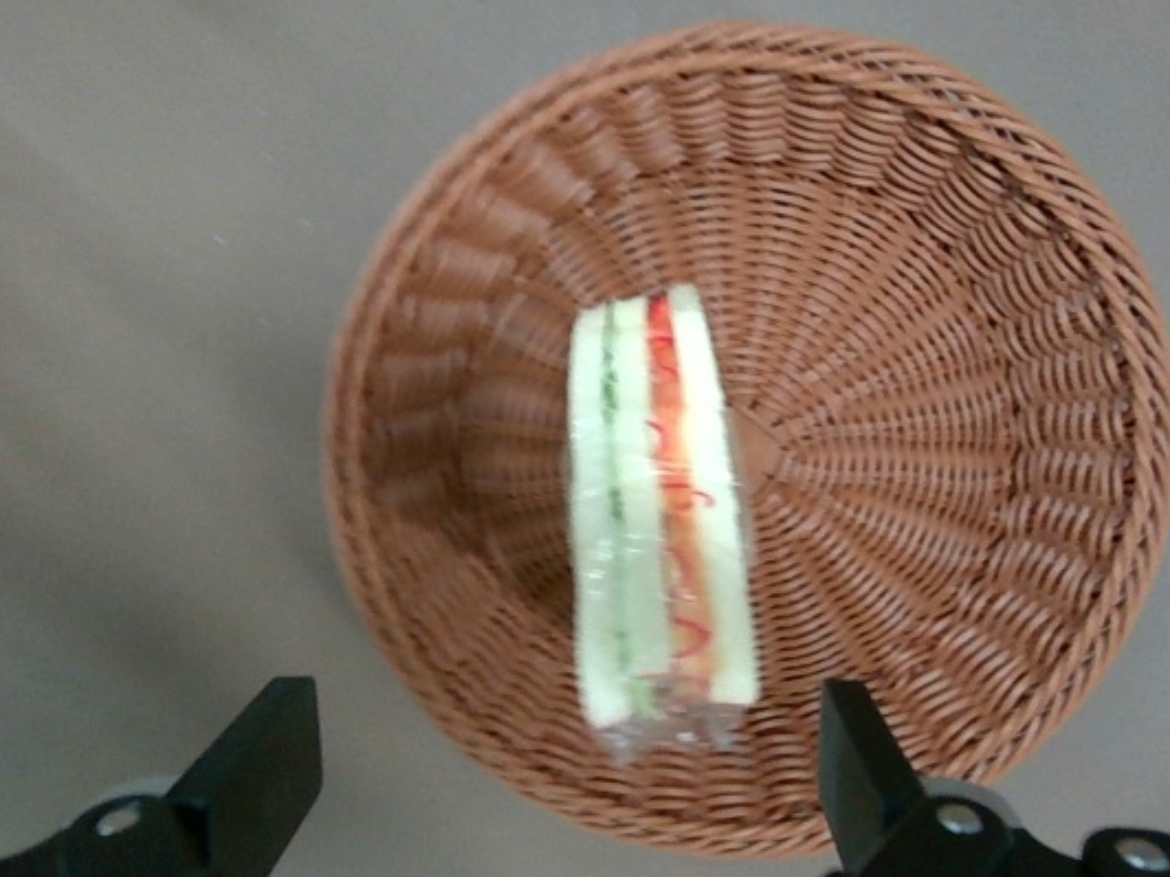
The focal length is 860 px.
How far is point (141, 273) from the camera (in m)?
0.342
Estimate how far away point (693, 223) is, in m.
0.323
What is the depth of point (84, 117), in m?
0.334
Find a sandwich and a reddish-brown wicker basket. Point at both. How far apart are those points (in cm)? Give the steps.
Sandwich: pixel (663, 522), depth ≈ 25.5 cm
Reddish-brown wicker basket: pixel (966, 324), depth ≈ 32.4 cm
Difference across the image ≈ 13.5 cm
Depth difference = 32.4 − 25.5 = 6.9 cm
Straight-line distance = √(difference across the image² + depth difference²) = √(13.5² + 6.9²) = 15.2 cm
